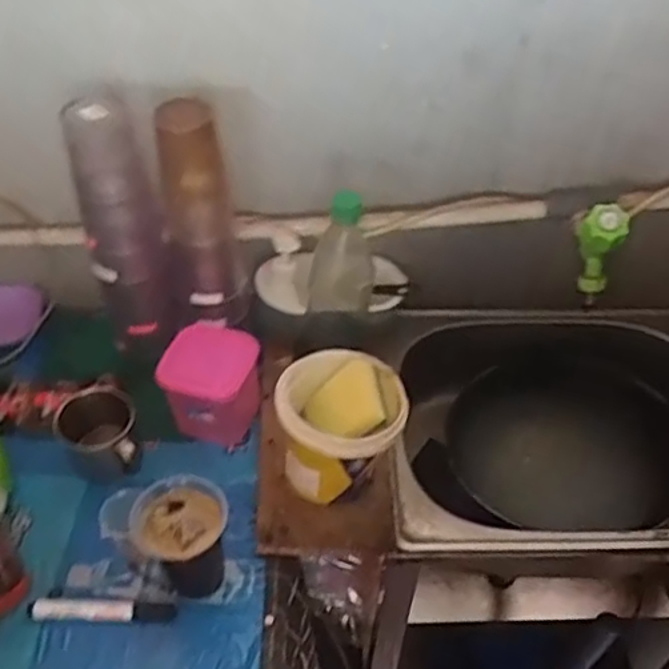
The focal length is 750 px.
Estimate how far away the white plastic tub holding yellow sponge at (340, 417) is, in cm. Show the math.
Edge pixels: (327, 349), (326, 505)
Physical size ≈ 16.6 cm
Size in the image = sqrt((327 - 326)^2 + (505 - 349)^2) = 156 px
Depth = focal length * physical size / size in the image = 750 * 16.6 / 156 = 79.8 cm
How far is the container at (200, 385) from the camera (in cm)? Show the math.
Edge pixels: (208, 321), (209, 442)
Physical size ≈ 14.3 cm
Size in the image = sqrt((209 - 208)^2 + (442 - 321)^2) = 121 px
Depth = focal length * physical size / size in the image = 750 * 14.3 / 121 = 88.6 cm
